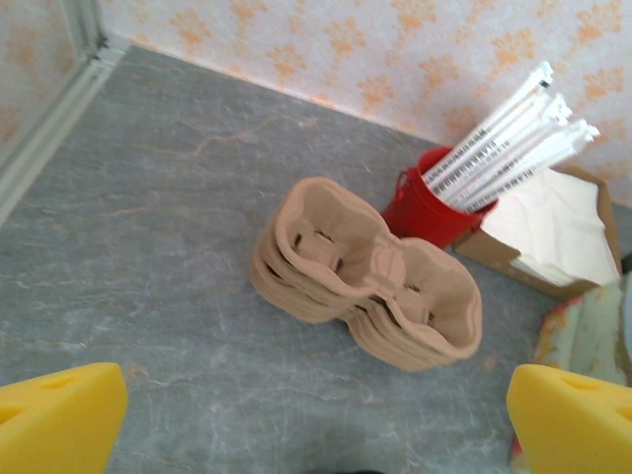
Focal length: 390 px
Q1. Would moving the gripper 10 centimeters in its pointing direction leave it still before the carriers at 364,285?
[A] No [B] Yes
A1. [B]

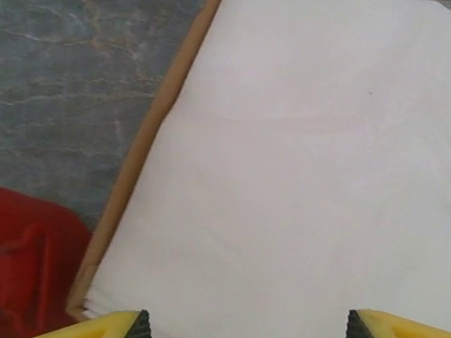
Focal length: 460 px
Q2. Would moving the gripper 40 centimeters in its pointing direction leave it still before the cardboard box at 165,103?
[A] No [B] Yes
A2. [A]

